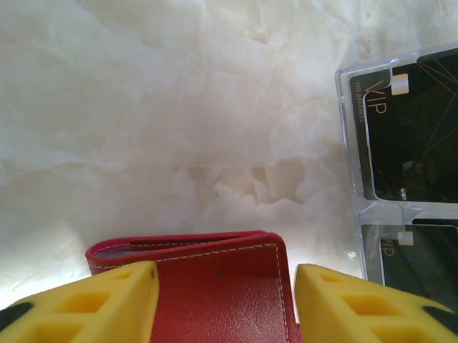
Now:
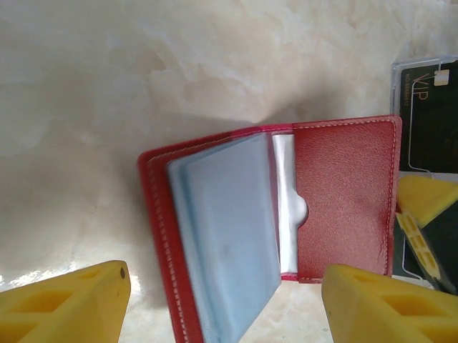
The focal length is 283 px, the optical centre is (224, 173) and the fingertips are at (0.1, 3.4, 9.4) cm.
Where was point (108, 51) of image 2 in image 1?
out of view
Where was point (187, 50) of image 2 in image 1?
out of view
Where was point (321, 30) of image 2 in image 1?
[210, 59]
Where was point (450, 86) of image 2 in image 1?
[412, 93]
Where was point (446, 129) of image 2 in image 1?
[416, 146]
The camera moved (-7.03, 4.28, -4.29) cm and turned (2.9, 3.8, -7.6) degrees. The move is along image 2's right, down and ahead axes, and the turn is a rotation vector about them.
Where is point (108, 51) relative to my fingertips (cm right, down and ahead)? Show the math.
Same point in image 1: out of view, so can't triangulate
Estimated depth ≈ 11.5 cm
Right of the camera ≈ -4.8 cm
Down from the camera ≈ -5.1 cm
Offset = (right, down, depth) - fingertips = (-4.8, -5.1, 11.5) - (0.1, 3.4, 9.4) = (-4.9, -8.5, 2.1) cm
Between the fingers? no
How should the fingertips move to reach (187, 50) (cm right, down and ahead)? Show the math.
Same point in image 1: out of view, so can't triangulate
Estimated depth ≈ 13.2 cm
Right of the camera = (x - centre x) * depth / focal length = (187 - 224) * 13.2 / 283 = -1.7 cm
Down from the camera = (y - centre y) * depth / focal length = (50 - 173) * 13.2 / 283 = -5.7 cm
Offset = (right, down, depth) - fingertips = (-1.7, -5.7, 13.2) - (0.1, 3.4, 9.4) = (-1.8, -9.1, 3.8) cm
Between the fingers? no
